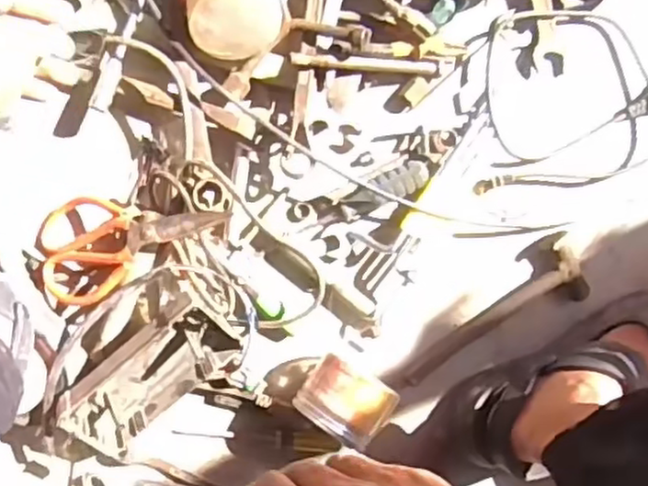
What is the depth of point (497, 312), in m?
0.705
